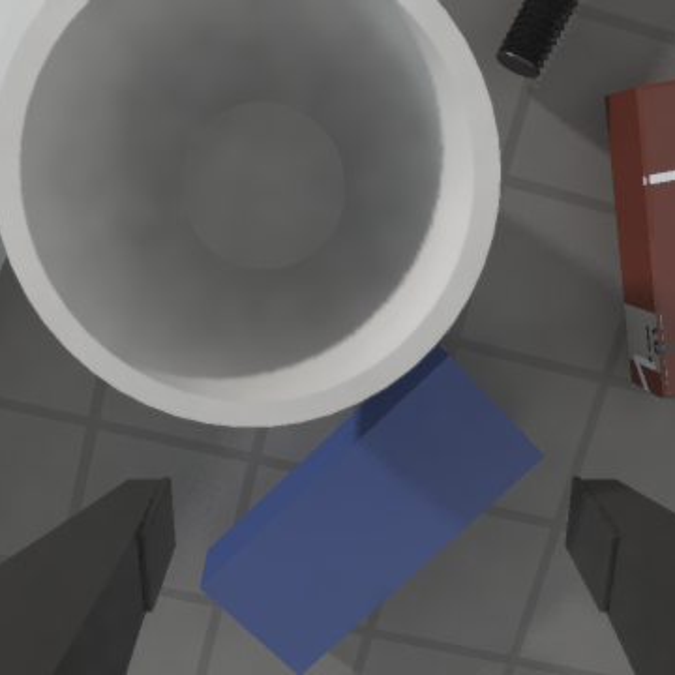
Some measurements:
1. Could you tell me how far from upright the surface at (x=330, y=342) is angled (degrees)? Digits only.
4
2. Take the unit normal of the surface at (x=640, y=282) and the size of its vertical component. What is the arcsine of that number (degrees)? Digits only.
0
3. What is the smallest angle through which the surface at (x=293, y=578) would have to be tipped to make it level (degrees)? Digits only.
0
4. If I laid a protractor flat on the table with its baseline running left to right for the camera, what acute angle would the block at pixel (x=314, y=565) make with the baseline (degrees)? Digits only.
44
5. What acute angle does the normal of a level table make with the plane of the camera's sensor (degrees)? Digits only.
78
